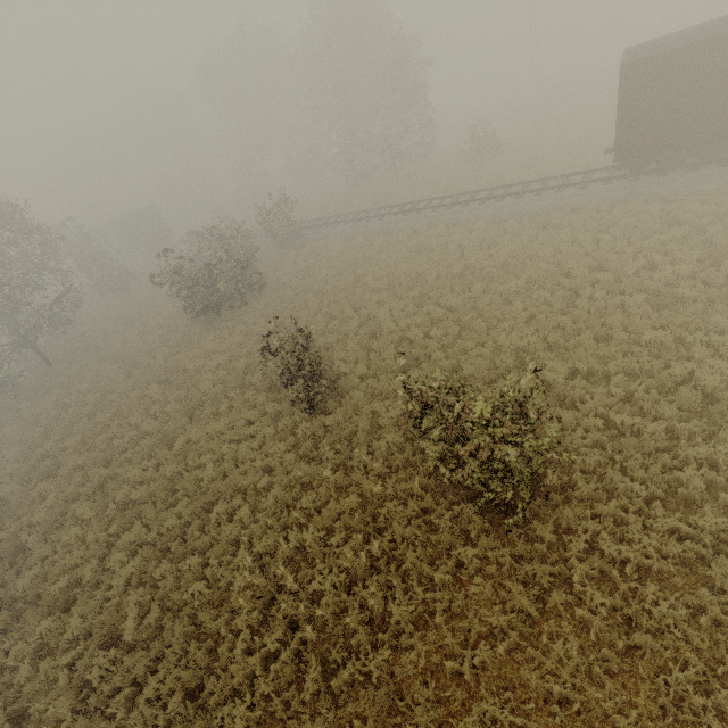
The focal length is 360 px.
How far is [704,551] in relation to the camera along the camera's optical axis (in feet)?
20.9

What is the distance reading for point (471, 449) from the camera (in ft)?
23.3

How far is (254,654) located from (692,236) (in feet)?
61.8

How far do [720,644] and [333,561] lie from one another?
6.88 m

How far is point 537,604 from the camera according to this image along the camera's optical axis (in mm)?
6574

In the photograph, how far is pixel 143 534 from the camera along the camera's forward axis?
11.1 metres

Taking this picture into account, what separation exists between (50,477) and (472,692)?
1777 centimetres

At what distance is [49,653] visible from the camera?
9.47 metres

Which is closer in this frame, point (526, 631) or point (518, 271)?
point (526, 631)

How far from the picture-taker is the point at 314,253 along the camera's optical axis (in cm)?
2636

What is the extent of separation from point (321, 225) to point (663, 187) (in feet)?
71.0

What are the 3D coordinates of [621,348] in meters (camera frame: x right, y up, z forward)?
(7.42, 0.44, 10.48)

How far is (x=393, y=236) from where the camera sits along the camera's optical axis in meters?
23.5

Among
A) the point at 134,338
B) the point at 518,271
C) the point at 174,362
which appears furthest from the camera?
the point at 134,338

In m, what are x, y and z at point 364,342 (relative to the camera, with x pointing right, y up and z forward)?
(0.02, 0.86, 14.86)

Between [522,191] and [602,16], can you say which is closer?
[522,191]

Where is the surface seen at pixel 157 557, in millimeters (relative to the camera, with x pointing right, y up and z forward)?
(-5916, -5557, 10430)

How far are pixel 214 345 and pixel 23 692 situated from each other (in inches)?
552

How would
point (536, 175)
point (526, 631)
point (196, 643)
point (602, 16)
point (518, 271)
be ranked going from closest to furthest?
point (526, 631) → point (196, 643) → point (518, 271) → point (536, 175) → point (602, 16)

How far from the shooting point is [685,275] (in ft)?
38.3

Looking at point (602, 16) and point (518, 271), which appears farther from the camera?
point (602, 16)

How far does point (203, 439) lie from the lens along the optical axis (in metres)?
13.8
